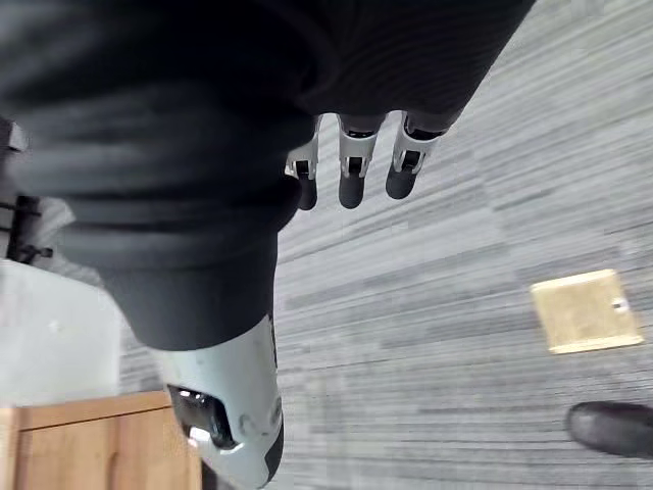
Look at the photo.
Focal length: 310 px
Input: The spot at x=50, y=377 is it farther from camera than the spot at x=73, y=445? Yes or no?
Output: yes
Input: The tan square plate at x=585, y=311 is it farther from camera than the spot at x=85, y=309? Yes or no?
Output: no
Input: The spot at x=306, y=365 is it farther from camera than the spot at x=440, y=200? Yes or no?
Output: yes
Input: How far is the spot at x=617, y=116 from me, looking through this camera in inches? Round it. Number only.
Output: 20
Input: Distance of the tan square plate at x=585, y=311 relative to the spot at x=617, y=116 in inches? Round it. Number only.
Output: 13
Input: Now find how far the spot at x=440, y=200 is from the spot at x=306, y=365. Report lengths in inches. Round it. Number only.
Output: 19
